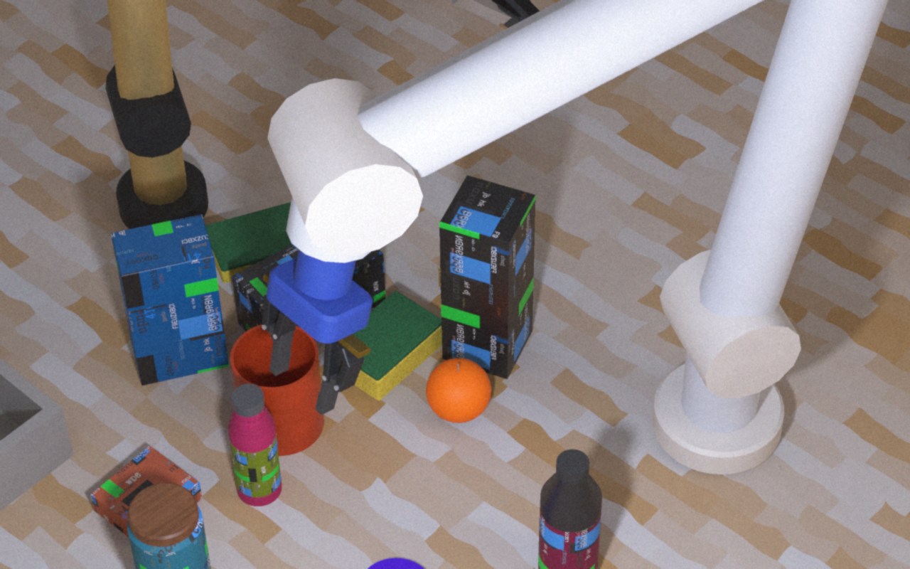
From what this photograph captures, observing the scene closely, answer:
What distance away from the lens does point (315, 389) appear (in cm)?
212.6

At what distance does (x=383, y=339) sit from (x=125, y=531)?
329mm

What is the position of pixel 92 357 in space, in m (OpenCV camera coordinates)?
(-0.377, 0.076, 2.255)

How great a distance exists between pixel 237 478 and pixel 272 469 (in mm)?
39

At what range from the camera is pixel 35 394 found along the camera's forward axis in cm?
212.5

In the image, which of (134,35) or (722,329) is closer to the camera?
(722,329)

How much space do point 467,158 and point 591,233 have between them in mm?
180

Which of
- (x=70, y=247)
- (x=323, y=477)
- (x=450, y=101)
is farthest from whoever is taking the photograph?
(x=70, y=247)

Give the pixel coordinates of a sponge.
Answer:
[396,343]

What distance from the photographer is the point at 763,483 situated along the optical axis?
2.14 metres

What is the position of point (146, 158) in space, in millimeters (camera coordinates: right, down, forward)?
(-329, -134, 2303)

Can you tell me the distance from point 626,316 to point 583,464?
37.2cm

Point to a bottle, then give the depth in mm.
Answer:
(570,516), 1962 mm

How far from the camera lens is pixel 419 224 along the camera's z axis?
237.9 centimetres

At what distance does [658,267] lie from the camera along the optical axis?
2.33m

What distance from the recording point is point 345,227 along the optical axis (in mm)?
1741

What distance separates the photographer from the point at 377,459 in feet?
7.09

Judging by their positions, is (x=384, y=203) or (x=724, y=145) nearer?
(x=384, y=203)

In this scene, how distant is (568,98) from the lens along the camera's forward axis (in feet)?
5.71
